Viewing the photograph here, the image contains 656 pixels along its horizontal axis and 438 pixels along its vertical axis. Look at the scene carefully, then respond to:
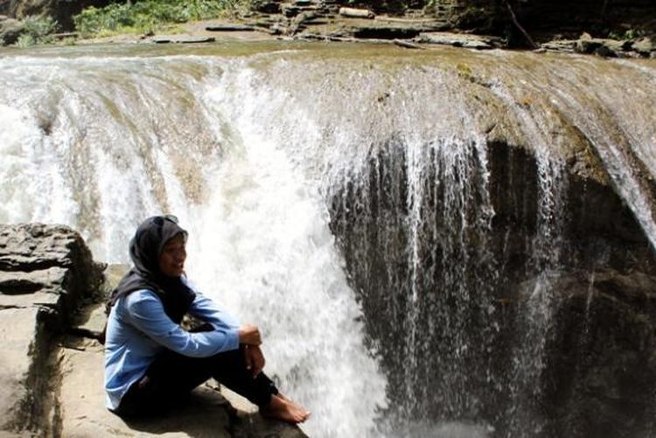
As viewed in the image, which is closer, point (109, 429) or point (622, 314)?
point (109, 429)

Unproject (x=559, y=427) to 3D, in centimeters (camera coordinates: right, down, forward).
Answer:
(256, 230, 749)

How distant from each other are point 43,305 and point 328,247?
118 inches

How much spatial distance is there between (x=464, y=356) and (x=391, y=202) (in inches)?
71.8

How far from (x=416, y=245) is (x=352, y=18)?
8.22m

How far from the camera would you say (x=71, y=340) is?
4.27 m

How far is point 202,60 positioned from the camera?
8695 millimetres

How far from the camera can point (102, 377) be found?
3918 mm

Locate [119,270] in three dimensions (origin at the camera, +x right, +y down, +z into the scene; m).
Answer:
(-1.57, 0.39, 5.11)

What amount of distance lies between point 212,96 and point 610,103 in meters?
4.58

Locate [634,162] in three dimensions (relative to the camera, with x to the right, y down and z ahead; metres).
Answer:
(3.30, -0.61, 7.29)

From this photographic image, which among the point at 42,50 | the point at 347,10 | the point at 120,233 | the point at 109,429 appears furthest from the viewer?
the point at 347,10

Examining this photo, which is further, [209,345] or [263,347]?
[263,347]

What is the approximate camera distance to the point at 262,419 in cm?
399

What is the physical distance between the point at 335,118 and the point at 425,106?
38.7 inches

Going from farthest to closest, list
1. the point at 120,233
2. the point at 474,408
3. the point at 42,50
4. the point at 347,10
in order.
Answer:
the point at 347,10 → the point at 42,50 → the point at 474,408 → the point at 120,233

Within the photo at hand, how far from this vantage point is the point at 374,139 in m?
6.83

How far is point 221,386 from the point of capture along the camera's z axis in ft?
14.0

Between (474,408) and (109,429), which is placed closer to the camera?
(109,429)

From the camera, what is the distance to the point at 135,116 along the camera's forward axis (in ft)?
22.8

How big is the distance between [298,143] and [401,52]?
11.6 feet

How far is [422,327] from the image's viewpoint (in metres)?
6.95

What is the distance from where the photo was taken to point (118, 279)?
4.95m
